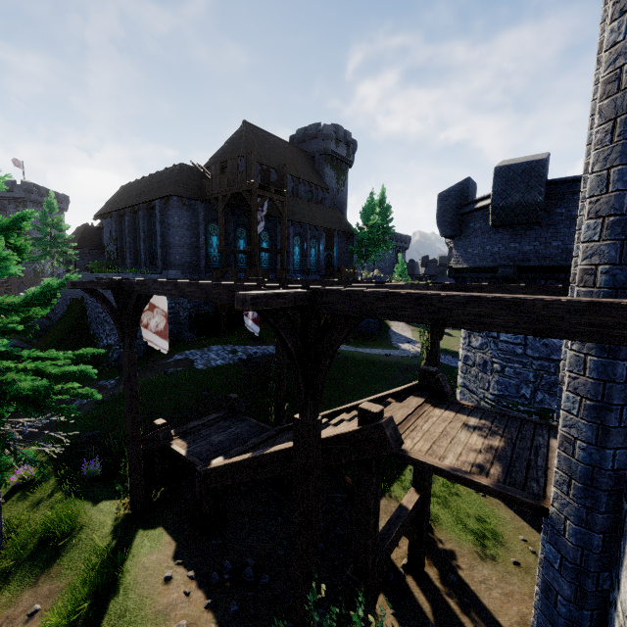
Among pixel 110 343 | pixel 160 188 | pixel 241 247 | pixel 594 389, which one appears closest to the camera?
pixel 594 389

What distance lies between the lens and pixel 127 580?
22.2ft

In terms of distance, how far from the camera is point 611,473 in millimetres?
3396

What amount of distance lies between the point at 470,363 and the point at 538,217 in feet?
20.1

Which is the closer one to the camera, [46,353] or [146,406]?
[46,353]

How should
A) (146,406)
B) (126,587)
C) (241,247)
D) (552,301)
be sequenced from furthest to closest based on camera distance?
(241,247)
(146,406)
(126,587)
(552,301)

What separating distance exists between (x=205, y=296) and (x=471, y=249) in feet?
34.7

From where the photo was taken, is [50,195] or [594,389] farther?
[50,195]

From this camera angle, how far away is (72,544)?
7777 mm

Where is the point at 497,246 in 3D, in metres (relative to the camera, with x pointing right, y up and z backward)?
(6.31, 2.30, -10.77)

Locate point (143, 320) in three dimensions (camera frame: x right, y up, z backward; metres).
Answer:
(-4.88, -0.21, -9.01)

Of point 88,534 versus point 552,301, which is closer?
point 552,301

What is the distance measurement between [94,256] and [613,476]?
50.1 metres

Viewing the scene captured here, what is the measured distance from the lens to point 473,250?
12039 mm

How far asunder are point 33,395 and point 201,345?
14411 mm

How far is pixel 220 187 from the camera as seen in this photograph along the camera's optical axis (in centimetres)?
2364

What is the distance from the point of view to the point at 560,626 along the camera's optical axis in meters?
3.77

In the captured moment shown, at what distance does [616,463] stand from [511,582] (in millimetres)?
7681

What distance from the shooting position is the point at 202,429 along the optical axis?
11.3 metres

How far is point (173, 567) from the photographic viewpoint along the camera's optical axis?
7.23 metres

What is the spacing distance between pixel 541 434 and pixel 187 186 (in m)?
27.1

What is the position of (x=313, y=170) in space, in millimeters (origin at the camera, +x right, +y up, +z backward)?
(68, 19651, -43219)

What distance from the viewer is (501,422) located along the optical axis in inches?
248
